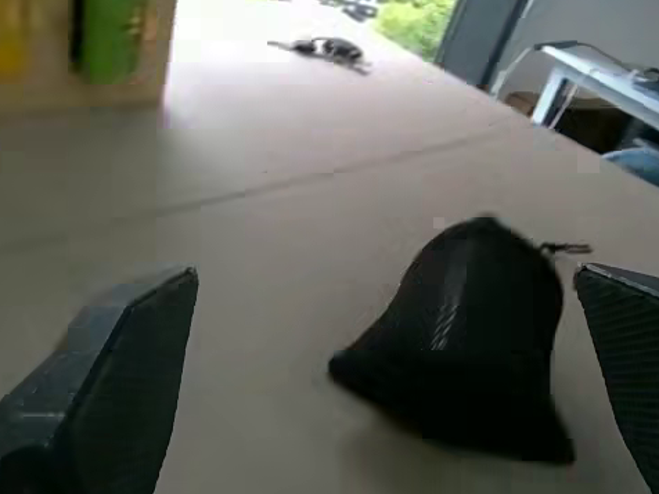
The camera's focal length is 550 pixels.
1. please estimate depth for the surface at (346, 17)
77.9 centimeters
2. The surface at (76, 284) vs the surface at (197, 152): is the first one farther from the camera? Write 1 for yes and 0 for no.
0
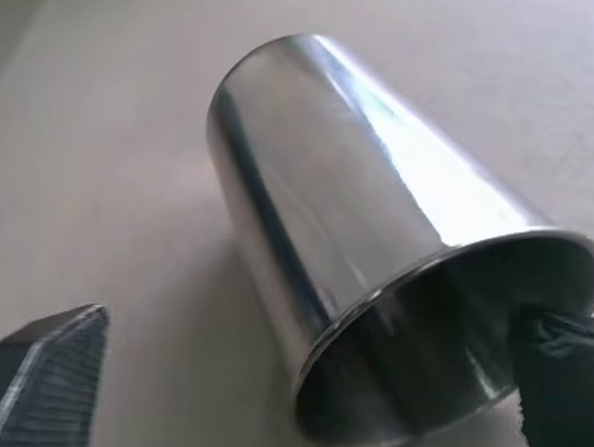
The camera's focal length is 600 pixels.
3. please estimate depth for the surface at (437, 428)
11.1 centimeters
4. The surface at (192, 339) vs the surface at (359, 221): is the first one farther from the camera? Write 1 for yes and 0 for no.
1
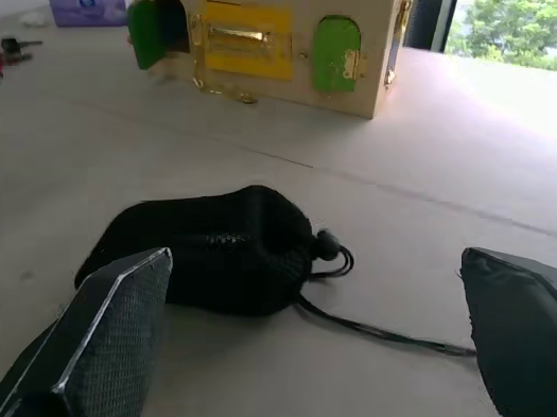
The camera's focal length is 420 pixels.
5. please estimate depth for the surface at (116, 385)
6.8 centimeters
6. The surface at (405, 339) vs the surface at (357, 11): is the first one farther from the camera? Write 1 for yes and 0 for no.
0
